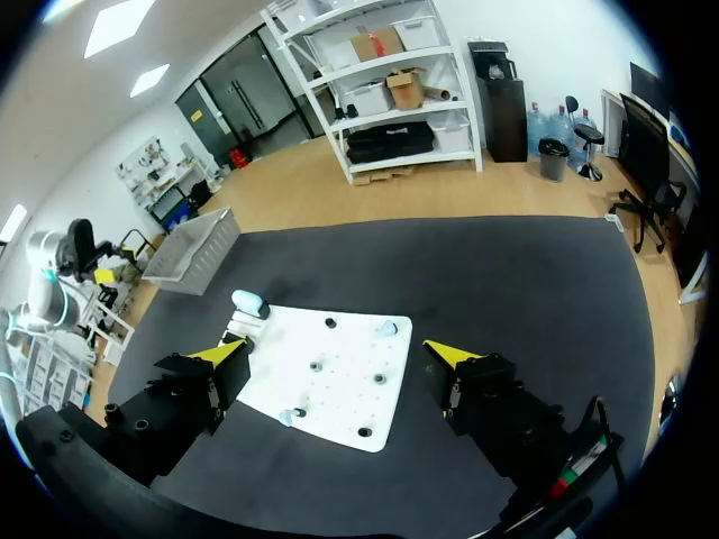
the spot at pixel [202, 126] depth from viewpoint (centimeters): 354
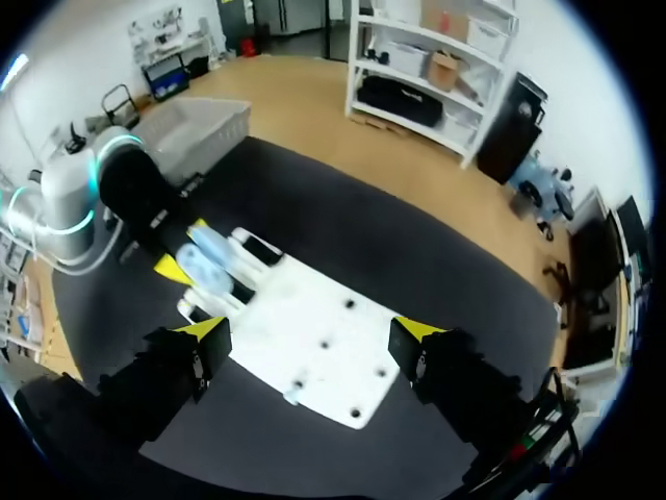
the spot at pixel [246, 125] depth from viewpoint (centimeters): 42
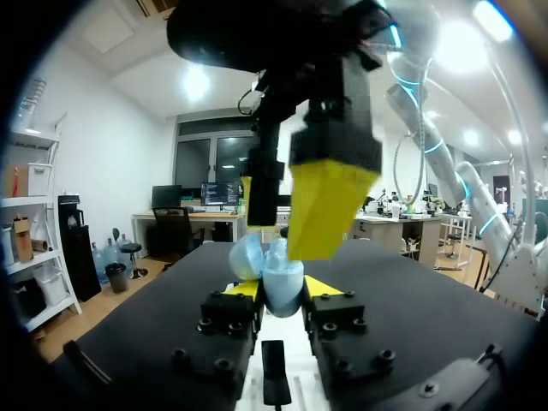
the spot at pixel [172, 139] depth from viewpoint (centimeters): 272
